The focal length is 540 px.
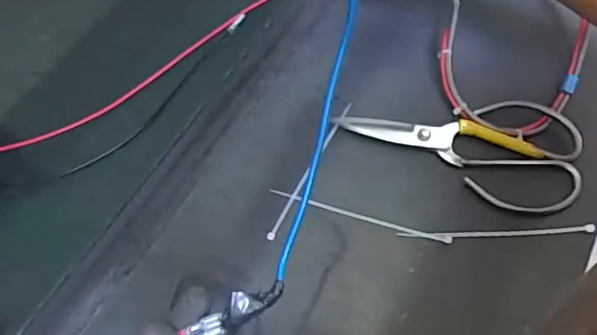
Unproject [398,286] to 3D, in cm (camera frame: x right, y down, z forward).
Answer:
(7.4, 8.8, 40.3)

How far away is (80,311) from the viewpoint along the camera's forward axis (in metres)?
0.41

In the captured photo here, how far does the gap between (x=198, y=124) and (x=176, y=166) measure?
4.6 centimetres

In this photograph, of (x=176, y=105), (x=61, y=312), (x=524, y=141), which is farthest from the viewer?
(x=176, y=105)

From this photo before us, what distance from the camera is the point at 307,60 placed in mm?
521

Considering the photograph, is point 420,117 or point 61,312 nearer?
point 61,312

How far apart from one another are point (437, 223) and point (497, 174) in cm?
6.7

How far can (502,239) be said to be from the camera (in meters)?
0.42

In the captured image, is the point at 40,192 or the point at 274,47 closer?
the point at 40,192

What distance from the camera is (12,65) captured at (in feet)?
1.82

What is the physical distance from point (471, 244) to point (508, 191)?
5.6cm

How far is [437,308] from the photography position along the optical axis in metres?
0.39

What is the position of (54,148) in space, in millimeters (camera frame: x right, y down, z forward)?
(-223, -18, 496)

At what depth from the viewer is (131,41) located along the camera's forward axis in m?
0.57

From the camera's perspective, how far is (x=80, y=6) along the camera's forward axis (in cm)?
59.9

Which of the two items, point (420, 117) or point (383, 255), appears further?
point (420, 117)

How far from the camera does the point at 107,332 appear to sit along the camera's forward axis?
39.8 cm

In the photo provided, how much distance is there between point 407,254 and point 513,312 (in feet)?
0.28

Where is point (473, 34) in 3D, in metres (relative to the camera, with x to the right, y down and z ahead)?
(0.171, -0.130, 0.531)

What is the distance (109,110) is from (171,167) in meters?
0.10

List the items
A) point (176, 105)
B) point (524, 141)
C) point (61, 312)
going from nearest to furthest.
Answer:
point (61, 312), point (524, 141), point (176, 105)

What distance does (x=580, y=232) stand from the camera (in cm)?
41.6

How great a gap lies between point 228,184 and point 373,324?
0.16 metres
